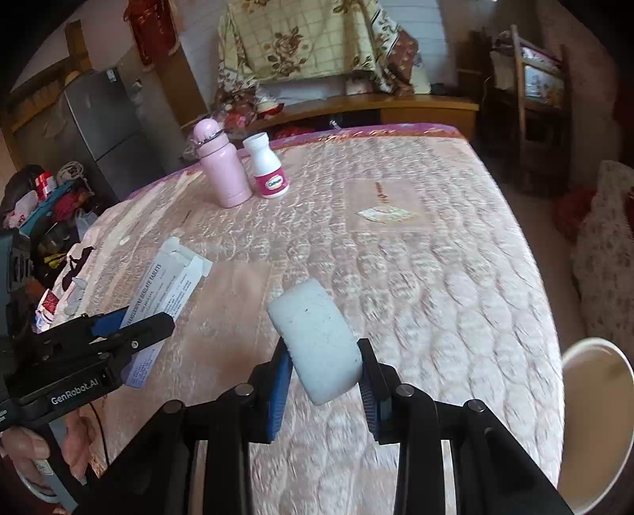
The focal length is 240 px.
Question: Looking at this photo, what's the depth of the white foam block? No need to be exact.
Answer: The depth is 10 cm.

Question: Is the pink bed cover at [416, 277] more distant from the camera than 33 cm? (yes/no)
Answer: no

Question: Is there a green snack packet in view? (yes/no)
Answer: no

